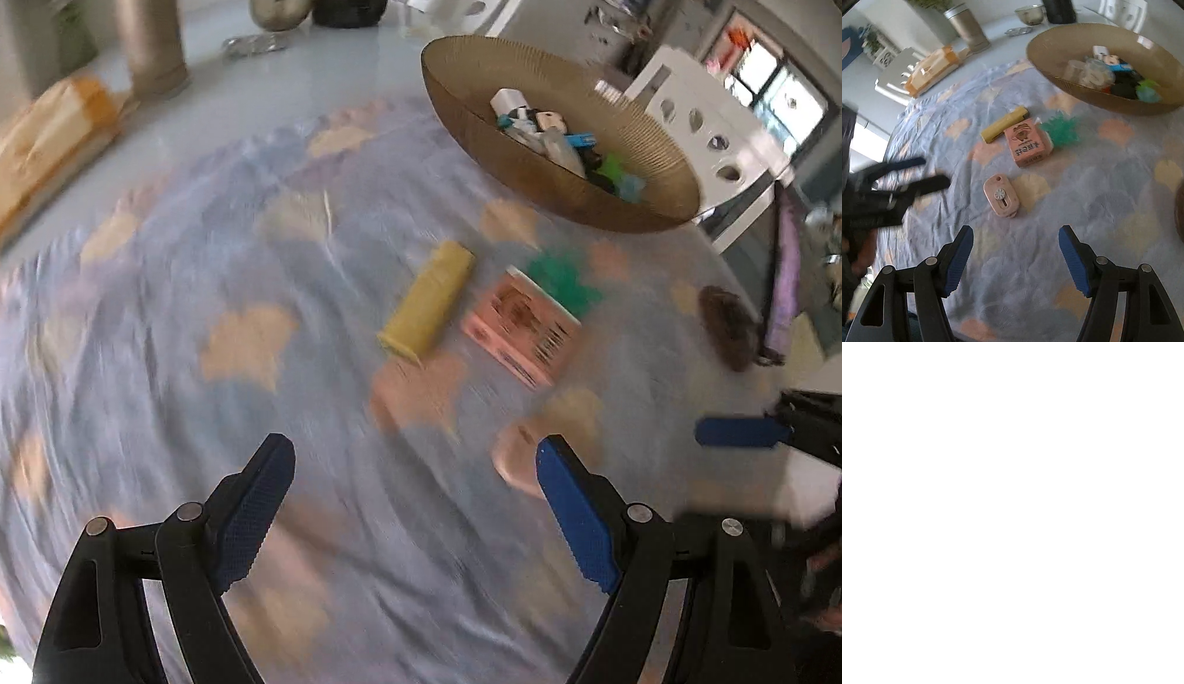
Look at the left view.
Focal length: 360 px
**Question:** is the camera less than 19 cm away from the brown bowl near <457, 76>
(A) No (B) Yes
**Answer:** A

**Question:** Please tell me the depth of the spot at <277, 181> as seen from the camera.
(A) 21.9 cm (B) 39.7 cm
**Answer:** A

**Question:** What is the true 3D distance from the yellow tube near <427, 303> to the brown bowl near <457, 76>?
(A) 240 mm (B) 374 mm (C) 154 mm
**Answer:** A

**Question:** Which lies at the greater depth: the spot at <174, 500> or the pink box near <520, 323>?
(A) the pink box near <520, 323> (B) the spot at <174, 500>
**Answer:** A

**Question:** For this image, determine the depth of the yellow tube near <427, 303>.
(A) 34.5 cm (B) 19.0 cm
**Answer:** B

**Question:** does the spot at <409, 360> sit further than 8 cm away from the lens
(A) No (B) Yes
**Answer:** B

